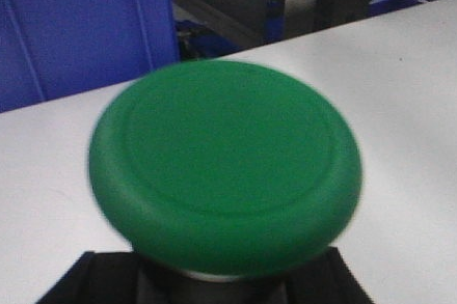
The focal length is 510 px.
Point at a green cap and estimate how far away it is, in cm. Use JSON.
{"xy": [223, 166], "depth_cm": 7.5}
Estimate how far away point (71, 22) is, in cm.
42.9
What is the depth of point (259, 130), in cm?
8.1
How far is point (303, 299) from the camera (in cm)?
9.0
